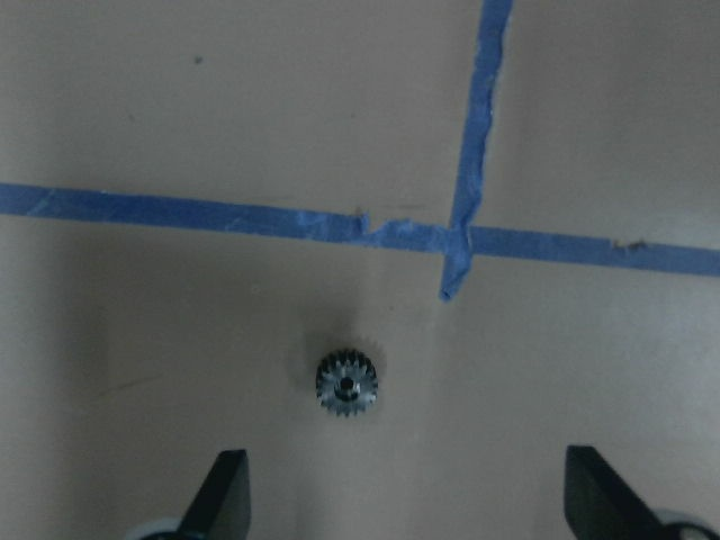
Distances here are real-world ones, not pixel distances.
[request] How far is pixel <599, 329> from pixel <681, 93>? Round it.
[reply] 3 inches
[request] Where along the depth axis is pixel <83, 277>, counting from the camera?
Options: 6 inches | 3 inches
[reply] 6 inches
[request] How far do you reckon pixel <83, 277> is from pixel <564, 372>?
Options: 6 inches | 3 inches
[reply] 6 inches
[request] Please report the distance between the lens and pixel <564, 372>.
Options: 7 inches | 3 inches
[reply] 7 inches
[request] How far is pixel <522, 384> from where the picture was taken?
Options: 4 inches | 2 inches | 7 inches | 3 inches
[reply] 7 inches
